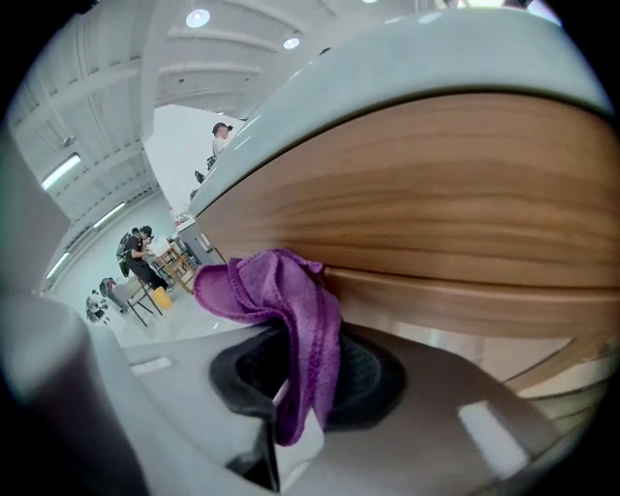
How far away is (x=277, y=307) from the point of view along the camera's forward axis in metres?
0.092

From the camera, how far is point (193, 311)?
1366 millimetres

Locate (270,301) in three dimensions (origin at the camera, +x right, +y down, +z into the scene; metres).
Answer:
(-0.027, 0.038, 0.094)

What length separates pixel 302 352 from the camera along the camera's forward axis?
3.09 inches

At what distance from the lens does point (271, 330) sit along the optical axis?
7.9cm

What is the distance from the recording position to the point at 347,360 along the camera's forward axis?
0.252 feet

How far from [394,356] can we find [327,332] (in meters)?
0.042

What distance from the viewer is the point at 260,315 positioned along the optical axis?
9.4 cm

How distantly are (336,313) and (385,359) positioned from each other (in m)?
0.044

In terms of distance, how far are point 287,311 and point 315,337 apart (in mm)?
24

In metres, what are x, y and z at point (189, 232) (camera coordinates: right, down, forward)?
(-0.742, -0.086, 0.748)

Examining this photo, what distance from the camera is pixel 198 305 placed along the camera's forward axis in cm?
143.1

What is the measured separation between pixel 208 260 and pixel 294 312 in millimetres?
1010

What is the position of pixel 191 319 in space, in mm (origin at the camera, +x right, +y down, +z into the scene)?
(-1320, 812, 1260)

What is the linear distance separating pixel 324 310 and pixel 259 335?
0.141 feet

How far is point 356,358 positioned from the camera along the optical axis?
0.069m

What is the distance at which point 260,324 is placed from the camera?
8.7 centimetres

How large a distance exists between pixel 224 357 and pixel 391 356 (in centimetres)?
7.8
